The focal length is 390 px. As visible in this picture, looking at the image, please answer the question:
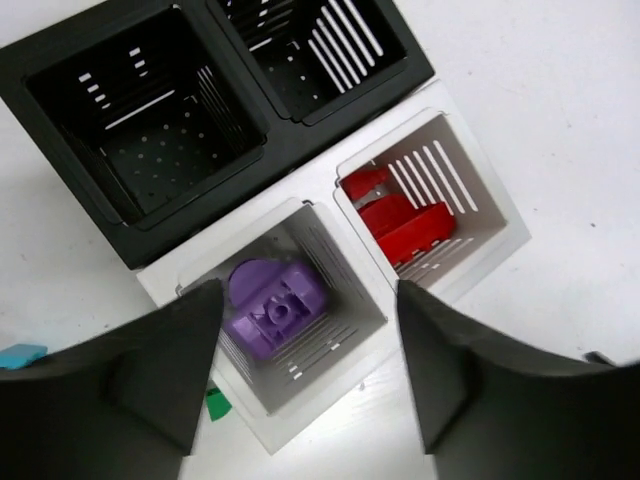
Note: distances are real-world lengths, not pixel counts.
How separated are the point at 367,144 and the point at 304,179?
39 millimetres

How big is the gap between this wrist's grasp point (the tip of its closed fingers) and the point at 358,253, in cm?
5.6

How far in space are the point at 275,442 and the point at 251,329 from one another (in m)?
0.075

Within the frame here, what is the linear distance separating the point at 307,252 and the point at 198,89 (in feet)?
0.419

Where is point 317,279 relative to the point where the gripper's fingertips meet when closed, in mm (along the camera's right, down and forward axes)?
(2, 7, 122)

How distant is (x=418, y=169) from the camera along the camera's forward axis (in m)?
0.266

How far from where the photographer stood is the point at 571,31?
0.405 m

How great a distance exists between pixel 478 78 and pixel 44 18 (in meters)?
0.364

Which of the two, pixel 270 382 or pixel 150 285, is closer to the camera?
pixel 150 285

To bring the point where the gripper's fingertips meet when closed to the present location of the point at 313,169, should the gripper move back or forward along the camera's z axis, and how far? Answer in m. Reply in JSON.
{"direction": "forward", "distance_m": 0.045}

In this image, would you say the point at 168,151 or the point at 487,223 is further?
the point at 168,151

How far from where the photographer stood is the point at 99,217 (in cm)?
17.0

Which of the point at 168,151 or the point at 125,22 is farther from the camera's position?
the point at 168,151

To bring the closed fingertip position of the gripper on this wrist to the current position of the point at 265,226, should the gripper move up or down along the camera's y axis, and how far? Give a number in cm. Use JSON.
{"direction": "up", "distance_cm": 2.5}

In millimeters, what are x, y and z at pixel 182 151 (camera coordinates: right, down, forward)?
(-101, -67, 279)

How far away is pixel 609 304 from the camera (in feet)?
1.328

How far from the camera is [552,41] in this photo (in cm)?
39.8

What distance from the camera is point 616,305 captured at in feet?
1.337

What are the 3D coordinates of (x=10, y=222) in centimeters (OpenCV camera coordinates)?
(-22.0, -1.6, 27.3)

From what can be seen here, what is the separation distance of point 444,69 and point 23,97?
0.330 meters

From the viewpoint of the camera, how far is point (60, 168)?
0.548 ft

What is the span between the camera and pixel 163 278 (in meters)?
0.176

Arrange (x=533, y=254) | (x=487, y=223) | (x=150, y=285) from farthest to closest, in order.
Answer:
(x=533, y=254)
(x=487, y=223)
(x=150, y=285)

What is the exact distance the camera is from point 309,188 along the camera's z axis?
19.4cm

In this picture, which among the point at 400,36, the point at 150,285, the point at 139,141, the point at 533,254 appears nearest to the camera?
the point at 150,285

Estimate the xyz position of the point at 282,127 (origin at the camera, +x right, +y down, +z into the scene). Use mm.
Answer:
(-20, -58, 192)

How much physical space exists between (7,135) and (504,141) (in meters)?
0.414
